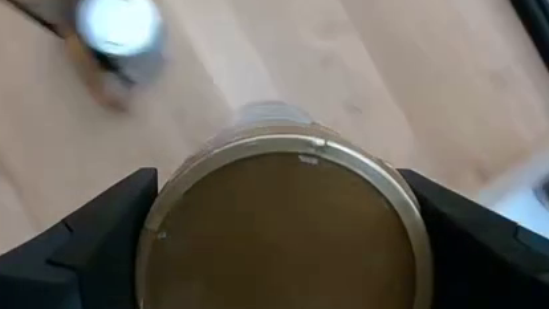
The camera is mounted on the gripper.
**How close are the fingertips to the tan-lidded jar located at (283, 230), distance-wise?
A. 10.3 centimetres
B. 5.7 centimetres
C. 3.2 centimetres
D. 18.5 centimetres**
C

